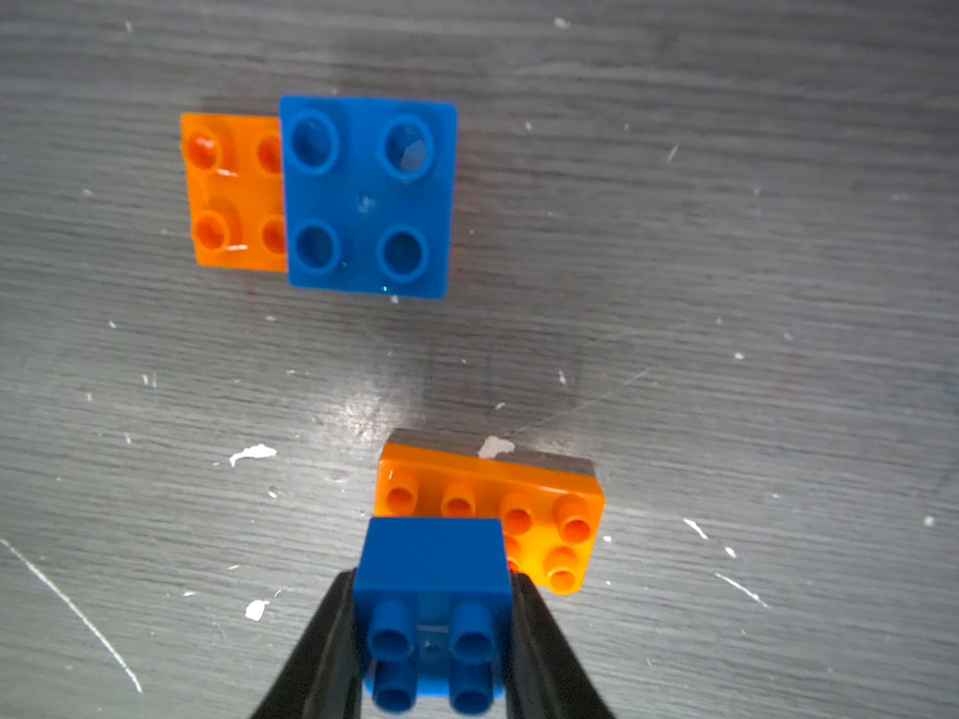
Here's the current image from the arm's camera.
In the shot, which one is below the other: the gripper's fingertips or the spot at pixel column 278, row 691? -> the spot at pixel column 278, row 691
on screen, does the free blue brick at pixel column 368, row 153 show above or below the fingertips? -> above
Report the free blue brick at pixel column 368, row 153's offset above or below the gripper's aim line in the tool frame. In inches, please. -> 3.4 in up
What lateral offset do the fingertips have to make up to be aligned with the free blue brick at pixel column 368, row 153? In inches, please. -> 0.6 in to the left
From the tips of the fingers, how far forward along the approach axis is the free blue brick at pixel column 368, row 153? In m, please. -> about 0.016 m
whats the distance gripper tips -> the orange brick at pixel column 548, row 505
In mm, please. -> about 34 mm
